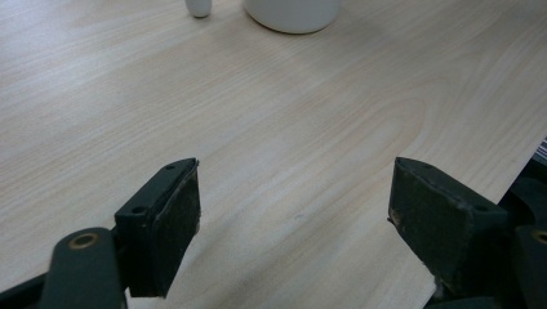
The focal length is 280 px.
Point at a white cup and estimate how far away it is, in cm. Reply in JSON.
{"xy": [293, 16], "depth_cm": 17.9}
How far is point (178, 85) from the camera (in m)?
0.160
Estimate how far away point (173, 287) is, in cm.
10.7
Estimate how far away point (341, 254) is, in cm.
11.9
